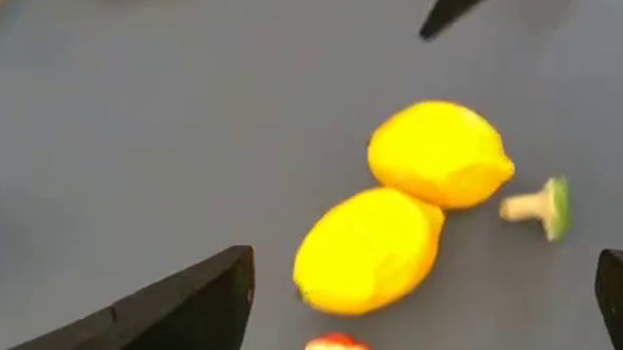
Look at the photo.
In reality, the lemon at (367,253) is 5.4 centimetres wide.
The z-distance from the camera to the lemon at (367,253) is 21.0 centimetres.
